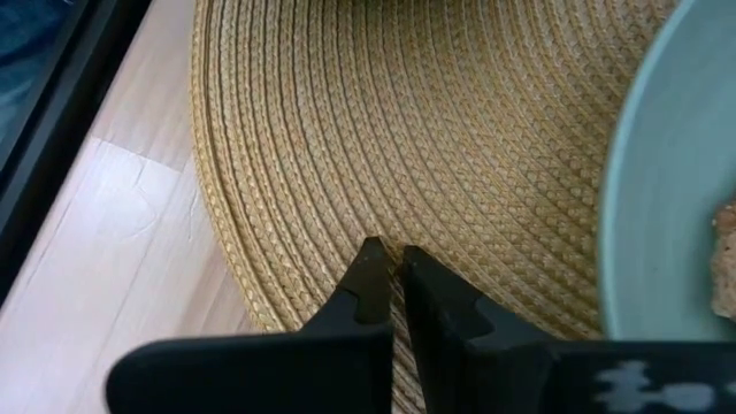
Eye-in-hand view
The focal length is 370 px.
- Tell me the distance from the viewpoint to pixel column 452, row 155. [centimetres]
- Approximately 10.8 cm
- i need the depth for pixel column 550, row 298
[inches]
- Approximately 3.8 in
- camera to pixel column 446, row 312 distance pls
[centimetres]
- Approximately 6.7 cm
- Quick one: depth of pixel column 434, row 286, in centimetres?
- Approximately 7.7 cm
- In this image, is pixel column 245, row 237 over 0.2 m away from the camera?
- No
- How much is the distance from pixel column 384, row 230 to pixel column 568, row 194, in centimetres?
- Approximately 5.1 cm
